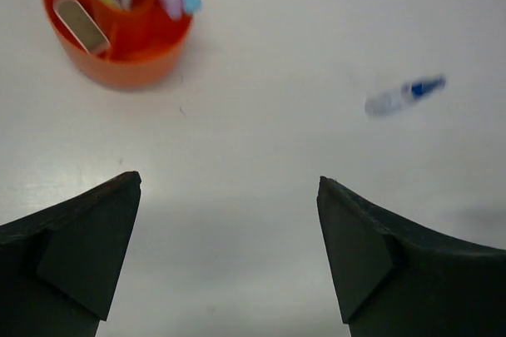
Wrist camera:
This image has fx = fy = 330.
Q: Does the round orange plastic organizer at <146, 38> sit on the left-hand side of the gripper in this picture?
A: Yes.
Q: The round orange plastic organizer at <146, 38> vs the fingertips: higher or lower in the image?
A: Higher.
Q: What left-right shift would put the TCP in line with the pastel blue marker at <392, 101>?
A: 8.9 in to the right.
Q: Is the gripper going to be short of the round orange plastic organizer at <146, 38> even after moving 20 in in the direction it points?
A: No.
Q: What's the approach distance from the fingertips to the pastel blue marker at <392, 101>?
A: 10.7 in.
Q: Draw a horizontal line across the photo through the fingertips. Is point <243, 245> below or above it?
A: Below.
